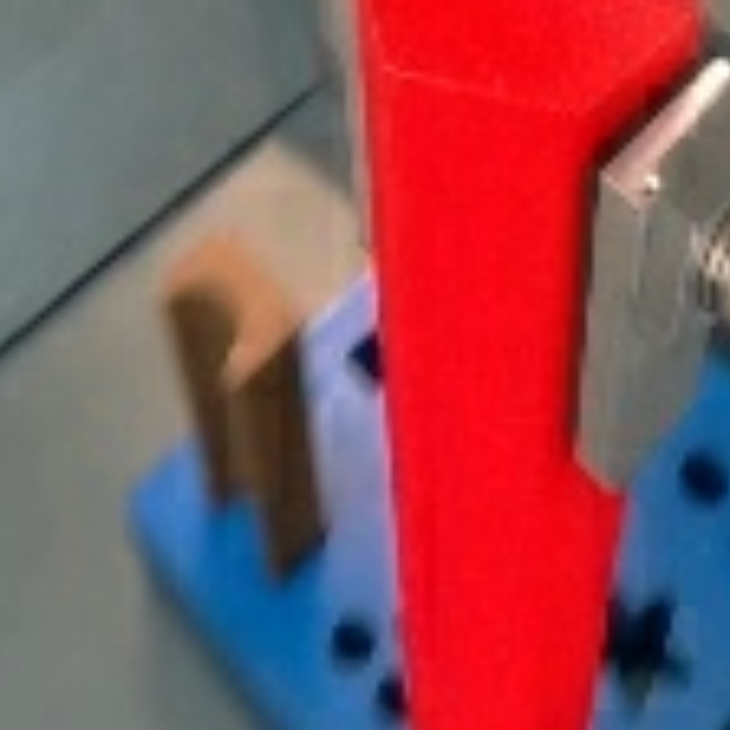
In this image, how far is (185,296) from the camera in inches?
14.23

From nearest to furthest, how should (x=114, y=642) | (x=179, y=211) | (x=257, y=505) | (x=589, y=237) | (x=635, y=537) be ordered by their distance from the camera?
(x=589, y=237), (x=257, y=505), (x=635, y=537), (x=114, y=642), (x=179, y=211)

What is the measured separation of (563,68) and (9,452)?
17.84 inches

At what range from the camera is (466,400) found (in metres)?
0.14

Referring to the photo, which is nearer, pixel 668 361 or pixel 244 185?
pixel 668 361

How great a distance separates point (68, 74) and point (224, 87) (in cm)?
8.6

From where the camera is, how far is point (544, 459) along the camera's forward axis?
0.458 ft

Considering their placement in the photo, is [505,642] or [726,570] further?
[726,570]

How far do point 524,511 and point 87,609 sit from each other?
0.37 meters

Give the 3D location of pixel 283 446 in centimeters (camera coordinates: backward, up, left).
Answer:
(-37.4, -2.3, 2.9)

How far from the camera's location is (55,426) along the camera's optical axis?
525 mm

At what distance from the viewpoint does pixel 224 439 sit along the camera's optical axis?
1.356ft

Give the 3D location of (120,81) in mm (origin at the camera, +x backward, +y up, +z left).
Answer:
(-585, 115, 132)

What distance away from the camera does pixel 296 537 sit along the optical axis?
40.8cm

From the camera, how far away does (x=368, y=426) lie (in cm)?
45.5

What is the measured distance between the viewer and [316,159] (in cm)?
61.1

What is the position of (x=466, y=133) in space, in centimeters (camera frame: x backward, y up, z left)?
(-11.6, 1.9, -1.2)

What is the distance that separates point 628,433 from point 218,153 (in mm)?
504

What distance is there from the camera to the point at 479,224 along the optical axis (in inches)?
4.82

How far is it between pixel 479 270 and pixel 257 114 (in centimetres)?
51.1

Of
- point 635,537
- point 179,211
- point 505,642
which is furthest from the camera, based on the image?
point 179,211

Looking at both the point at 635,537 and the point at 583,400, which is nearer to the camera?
the point at 583,400

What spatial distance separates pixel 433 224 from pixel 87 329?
45.7 centimetres
